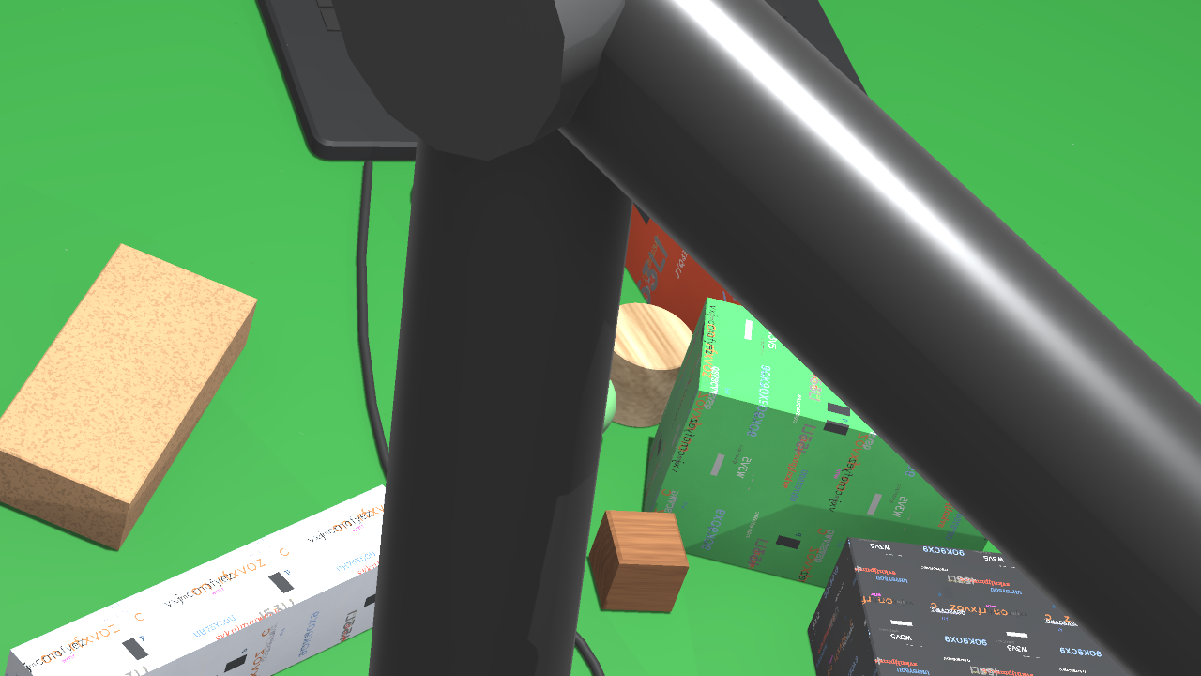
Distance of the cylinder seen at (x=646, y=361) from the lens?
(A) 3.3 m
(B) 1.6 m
B
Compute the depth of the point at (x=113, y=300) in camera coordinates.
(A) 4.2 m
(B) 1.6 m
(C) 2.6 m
B
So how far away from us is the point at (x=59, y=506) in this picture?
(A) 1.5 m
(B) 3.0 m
A
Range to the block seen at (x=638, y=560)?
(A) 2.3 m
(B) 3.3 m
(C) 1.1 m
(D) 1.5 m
D
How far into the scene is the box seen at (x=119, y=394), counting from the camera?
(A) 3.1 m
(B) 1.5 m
B
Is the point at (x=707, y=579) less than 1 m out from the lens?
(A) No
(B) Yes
A
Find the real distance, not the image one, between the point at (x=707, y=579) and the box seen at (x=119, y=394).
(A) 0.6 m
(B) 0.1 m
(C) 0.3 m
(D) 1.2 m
C
